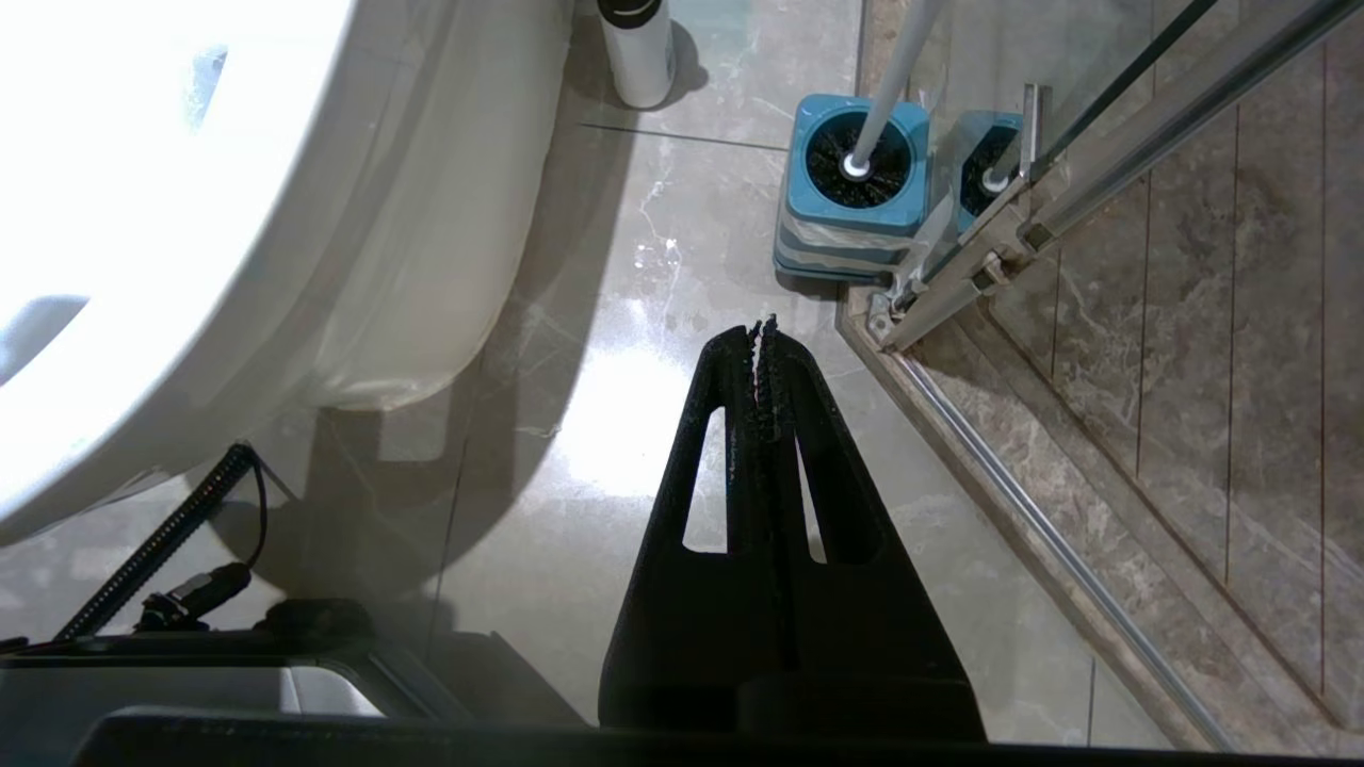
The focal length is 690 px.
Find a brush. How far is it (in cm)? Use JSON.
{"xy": [882, 105], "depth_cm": 43.4}
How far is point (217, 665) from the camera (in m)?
0.402
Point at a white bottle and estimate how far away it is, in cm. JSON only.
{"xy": [638, 54], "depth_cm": 61.1}
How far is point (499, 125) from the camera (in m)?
0.578
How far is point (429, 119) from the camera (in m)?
0.410
